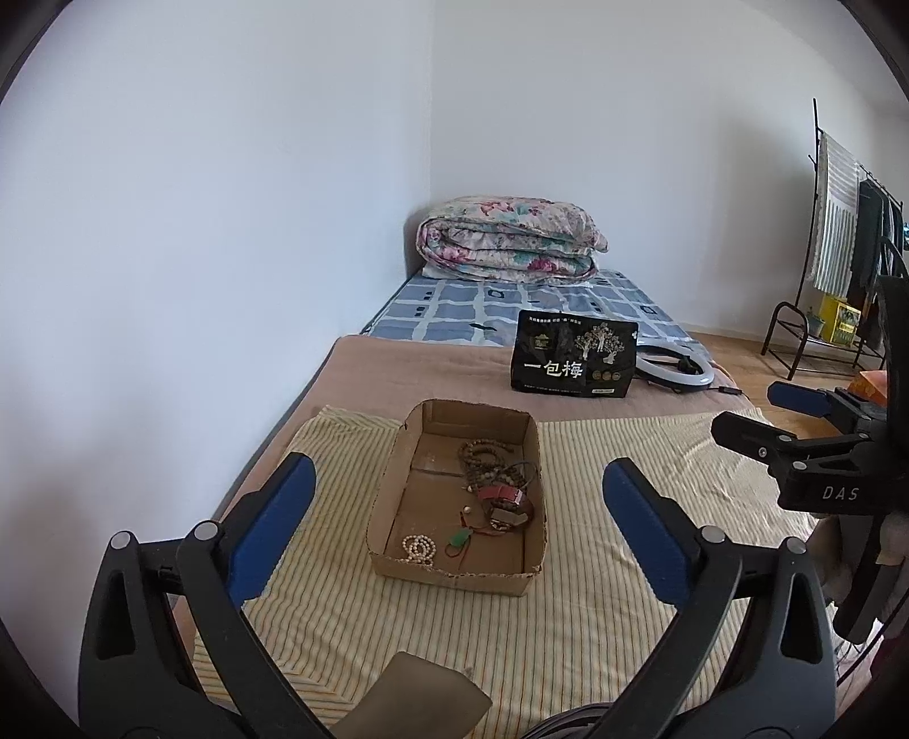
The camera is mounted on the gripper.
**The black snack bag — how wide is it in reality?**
about 5.8 in

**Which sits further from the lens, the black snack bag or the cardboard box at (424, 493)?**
the black snack bag

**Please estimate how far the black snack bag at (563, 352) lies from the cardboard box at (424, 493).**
about 14.0 in

